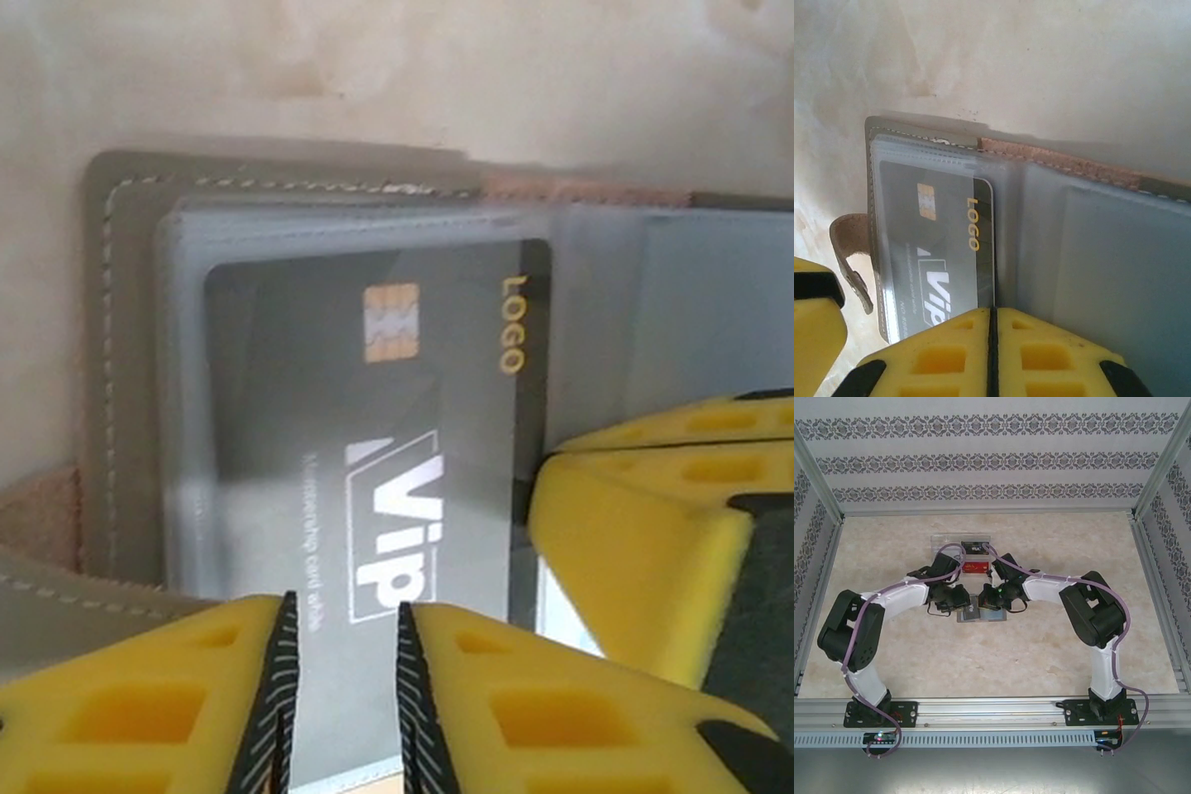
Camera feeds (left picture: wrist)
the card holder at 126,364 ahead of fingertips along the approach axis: 2.4 cm
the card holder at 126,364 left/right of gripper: Left
